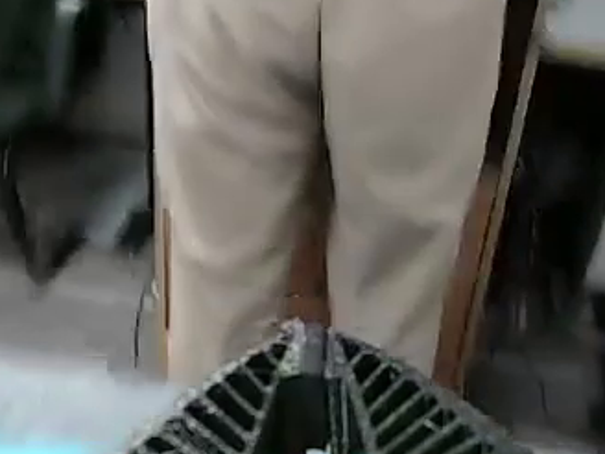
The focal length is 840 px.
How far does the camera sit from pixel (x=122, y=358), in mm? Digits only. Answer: 1504
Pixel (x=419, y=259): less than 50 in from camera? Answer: yep
